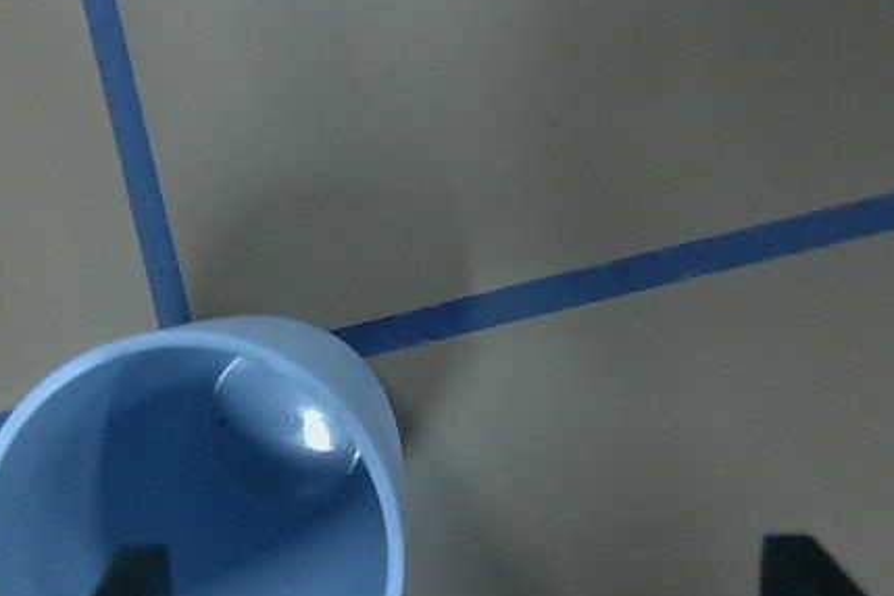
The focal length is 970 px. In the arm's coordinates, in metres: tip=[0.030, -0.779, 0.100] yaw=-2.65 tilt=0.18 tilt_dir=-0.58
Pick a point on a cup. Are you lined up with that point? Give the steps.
Cup: pixel (228, 440)
Going straight down, the gripper lands at: (466, 444)
Error right in the picture ~ -0.064 m
Error up in the picture ~ 0.001 m
Picture right, in the arm's axes = (cos(yaw), sin(yaw)) = (cos(-2.65), sin(-2.65)) = (-0.882, -0.472)
Picture up, in the arm's axes = (-sin(yaw), cos(yaw)) = (0.472, -0.882)
Move = error right * picture right + error up * picture up = -0.064 * (-0.882, -0.472) + 0.001 * (0.472, -0.882) = (0.057, 0.029) m
Goal = tip + move = (0.030, -0.779) + (0.057, 0.029) = (0.087, -0.750) m
Distance to move = sqrt(0.057**2 + 0.029**2) = 0.064 m
Lined up (within 0.02 m)? 0.064 >= 0.02, so no
